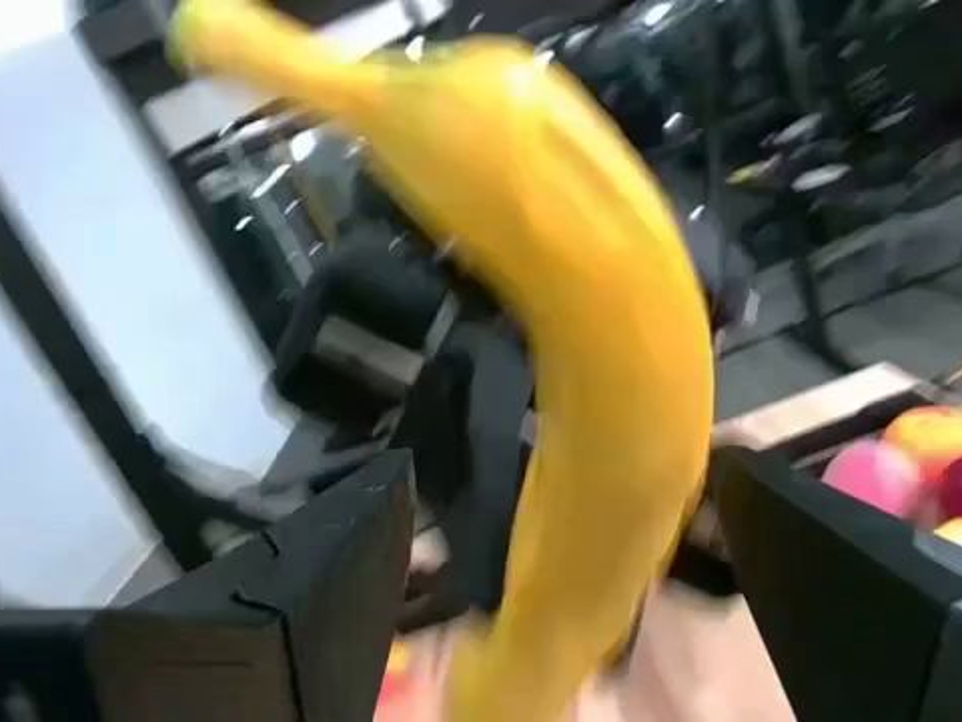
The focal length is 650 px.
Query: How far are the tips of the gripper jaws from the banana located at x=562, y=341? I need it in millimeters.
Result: 23mm
